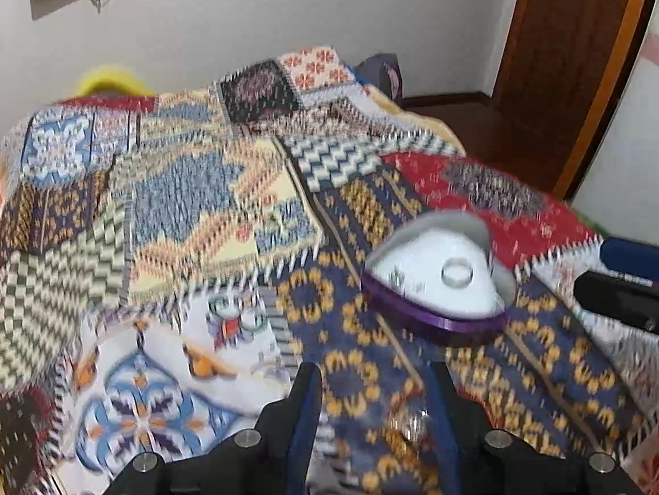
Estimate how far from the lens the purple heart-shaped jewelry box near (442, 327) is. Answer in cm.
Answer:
20.6 cm.
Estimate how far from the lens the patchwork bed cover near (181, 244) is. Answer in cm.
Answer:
26.0 cm.
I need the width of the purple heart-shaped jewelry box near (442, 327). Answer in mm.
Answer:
86 mm.
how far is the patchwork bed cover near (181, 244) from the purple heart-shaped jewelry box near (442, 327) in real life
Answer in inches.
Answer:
8.5 in.
